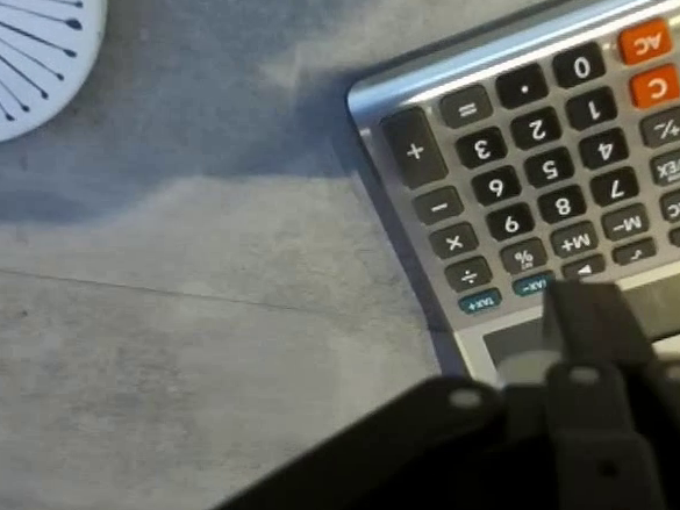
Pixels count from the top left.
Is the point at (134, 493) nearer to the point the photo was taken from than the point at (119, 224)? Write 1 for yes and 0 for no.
0
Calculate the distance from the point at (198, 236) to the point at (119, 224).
0.025 m.
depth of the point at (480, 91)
0.239 m.
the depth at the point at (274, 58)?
0.249 m.
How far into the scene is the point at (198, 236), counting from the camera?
0.288 m.
